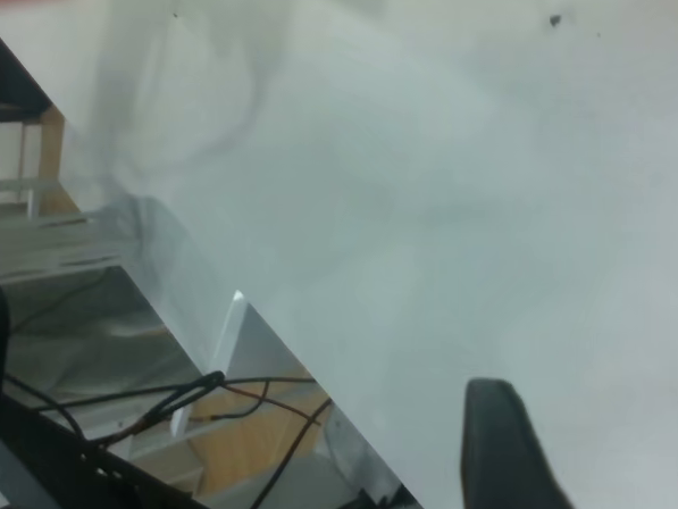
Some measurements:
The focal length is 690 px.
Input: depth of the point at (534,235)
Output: ~293 mm.
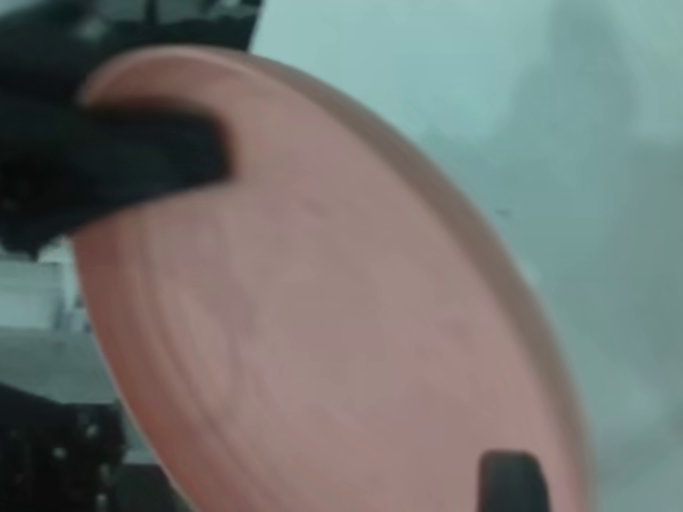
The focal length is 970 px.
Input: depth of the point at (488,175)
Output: ~486 mm.
